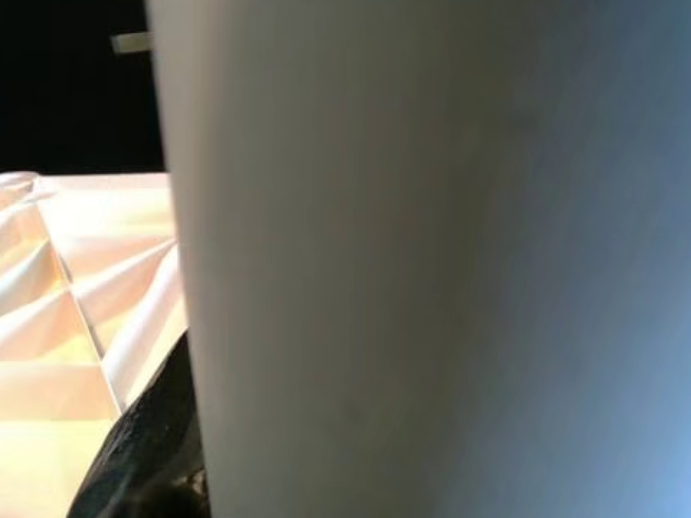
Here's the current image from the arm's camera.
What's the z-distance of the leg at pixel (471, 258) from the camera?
It's about 5.0 cm away.

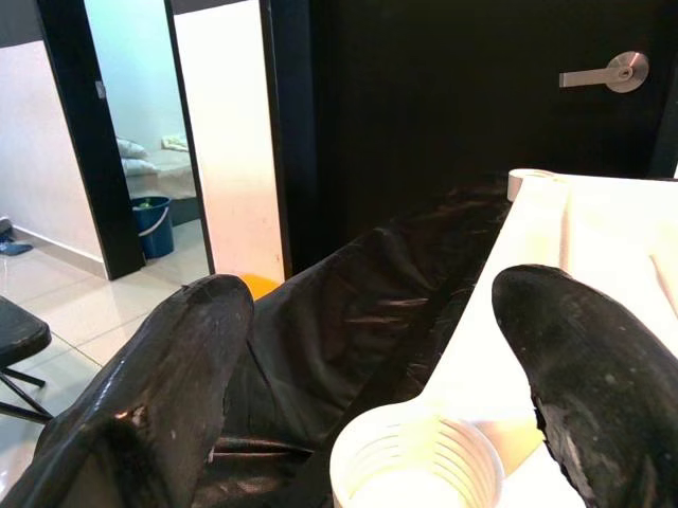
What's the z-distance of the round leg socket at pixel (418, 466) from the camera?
It's about 13.1 cm away.

